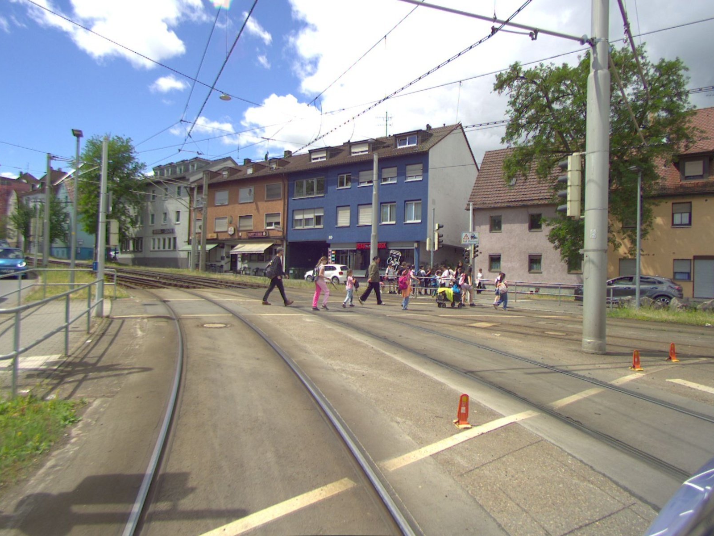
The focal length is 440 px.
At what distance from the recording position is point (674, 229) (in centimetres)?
2511

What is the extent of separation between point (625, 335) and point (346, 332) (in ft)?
21.1

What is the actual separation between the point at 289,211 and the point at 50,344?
35.0m

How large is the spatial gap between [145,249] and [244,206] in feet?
60.7

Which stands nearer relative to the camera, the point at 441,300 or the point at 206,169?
the point at 441,300

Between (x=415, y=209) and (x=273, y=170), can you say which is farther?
(x=273, y=170)

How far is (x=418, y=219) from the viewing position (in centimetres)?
3384

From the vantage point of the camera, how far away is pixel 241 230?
45023mm

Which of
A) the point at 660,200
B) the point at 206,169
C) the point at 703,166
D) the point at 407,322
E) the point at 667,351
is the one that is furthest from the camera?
the point at 206,169

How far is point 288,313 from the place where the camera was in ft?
37.4

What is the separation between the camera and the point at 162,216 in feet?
174

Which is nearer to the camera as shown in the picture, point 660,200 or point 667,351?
point 667,351

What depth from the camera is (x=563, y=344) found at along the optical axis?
8.38 metres

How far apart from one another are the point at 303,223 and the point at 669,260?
27.3m

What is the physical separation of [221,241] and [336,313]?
3692cm

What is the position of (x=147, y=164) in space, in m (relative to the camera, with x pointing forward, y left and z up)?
(53.09, 25.64, 12.13)

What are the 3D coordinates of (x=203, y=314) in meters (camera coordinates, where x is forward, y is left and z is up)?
(10.56, 3.70, -1.08)

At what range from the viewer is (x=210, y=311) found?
11048 millimetres

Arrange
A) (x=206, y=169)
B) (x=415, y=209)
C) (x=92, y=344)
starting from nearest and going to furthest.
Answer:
(x=92, y=344) < (x=415, y=209) < (x=206, y=169)

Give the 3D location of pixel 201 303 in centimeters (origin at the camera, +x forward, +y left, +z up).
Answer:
(1309, 466, -100)

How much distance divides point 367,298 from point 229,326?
30.4 ft

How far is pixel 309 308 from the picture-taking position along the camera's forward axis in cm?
1312

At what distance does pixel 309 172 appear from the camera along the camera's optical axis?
4009cm
